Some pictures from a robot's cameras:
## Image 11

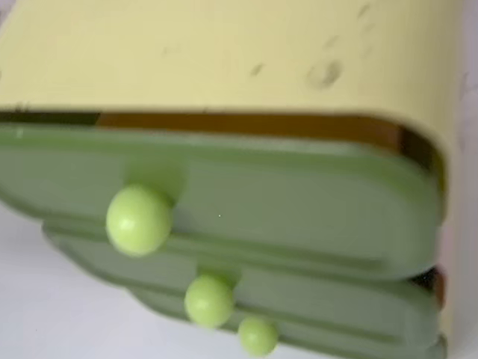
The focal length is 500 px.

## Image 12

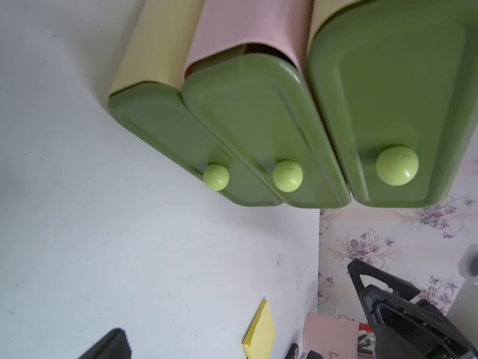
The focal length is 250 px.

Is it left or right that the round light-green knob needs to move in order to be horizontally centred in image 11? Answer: right
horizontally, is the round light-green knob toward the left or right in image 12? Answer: right
